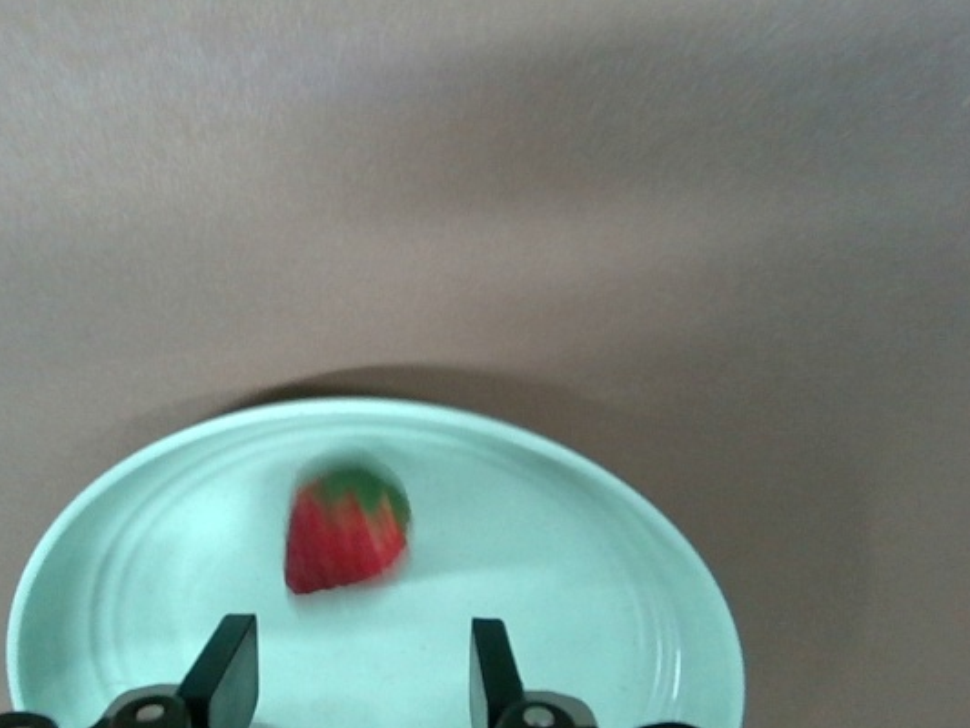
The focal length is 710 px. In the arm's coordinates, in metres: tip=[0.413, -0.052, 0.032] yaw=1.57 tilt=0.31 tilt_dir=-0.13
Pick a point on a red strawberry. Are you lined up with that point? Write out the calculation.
Red strawberry: at (350, 514)
Going straight down, the gripper lands at: (374, 585)
Gap right in the image ≈ -0.005 m
Gap up in the image ≈ 0.025 m
Image right, in the arm's axes = (cos(yaw), sin(yaw)) = (cos(1.57), sin(1.57)) = (0.001, 1.000)
Image up, in the arm's axes = (-sin(yaw), cos(yaw)) = (-1.000, 0.001)
Move = gap right × image right + gap up × image up = -0.005 × (0.001, 1.000) + 0.025 × (-1.000, 0.001) = (-0.025, -0.005) m
Goal = tip + move = (0.413, -0.052) + (-0.025, -0.005) = (0.388, -0.057) m
Distance to move = √((-0.025)² + (-0.005)²) = 0.025 m
Lined up (within 0.02 m)? 0.025 ≥ 0.02, so no
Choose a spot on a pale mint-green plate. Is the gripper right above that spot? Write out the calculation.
Pale mint-green plate: at (532, 537)
Going straight down, the gripper lands at: (374, 585)
Gap right in the image ≈ 0.043 m
Gap up in the image ≈ 0.015 m
Image right, in the arm's axes = (cos(yaw), sin(yaw)) = (cos(1.57), sin(1.57)) = (0.001, 1.000)
Image up, in the arm's axes = (-sin(yaw), cos(yaw)) = (-1.000, 0.001)
Move = gap right × image right + gap up × image up = 0.043 × (0.001, 1.000) + 0.015 × (-1.000, 0.001) = (-0.015, 0.043) m
Goal = tip + move = (0.413, -0.052) + (-0.015, 0.043) = (0.398, -0.009) m
Distance to move = √((-0.015)² + 0.043²) = 0.046 m
Lined up (within 0.02 m)? 0.046 ≥ 0.02, so no
